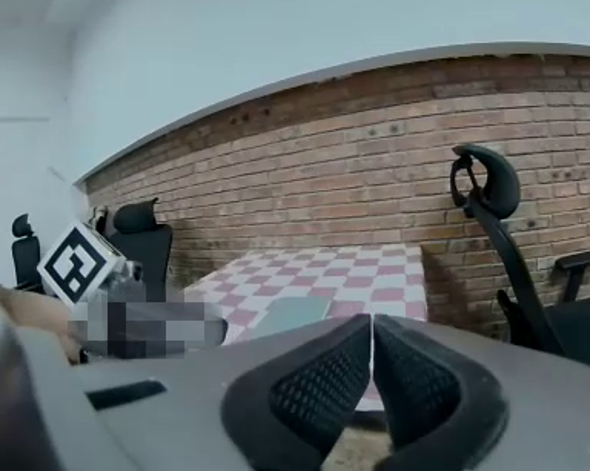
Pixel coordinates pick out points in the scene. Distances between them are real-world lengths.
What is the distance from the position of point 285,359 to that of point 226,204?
1195 mm

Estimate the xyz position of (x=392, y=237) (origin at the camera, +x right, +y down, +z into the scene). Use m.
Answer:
(0.372, 0.013, 0.846)

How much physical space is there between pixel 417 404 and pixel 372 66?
0.870 meters

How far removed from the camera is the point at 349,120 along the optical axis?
0.793 metres

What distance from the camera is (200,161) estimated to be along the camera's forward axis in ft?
4.005

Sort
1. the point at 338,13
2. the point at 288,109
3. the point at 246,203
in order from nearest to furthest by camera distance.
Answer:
the point at 338,13
the point at 288,109
the point at 246,203

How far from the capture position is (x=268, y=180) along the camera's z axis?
1042mm

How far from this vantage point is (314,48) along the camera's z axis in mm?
653

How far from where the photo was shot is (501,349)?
0.186 ft

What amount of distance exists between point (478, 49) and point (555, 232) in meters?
0.748

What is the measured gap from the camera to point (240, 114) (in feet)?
3.351

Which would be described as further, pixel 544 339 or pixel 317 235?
pixel 317 235

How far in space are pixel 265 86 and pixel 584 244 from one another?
4.695 ft

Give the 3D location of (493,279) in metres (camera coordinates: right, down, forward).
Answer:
(0.754, 0.209, 0.694)

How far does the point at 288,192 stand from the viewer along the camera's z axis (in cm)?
101.0

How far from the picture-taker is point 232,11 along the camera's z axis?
757 millimetres

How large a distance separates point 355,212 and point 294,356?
2.806ft

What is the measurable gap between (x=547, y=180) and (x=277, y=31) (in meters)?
1.168

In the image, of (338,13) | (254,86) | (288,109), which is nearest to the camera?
(338,13)

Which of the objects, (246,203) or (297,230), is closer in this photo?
(297,230)

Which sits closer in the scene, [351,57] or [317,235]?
[351,57]

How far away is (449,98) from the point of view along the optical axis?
592 millimetres

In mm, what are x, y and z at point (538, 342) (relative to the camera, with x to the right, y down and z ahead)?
(474, 257, 298)
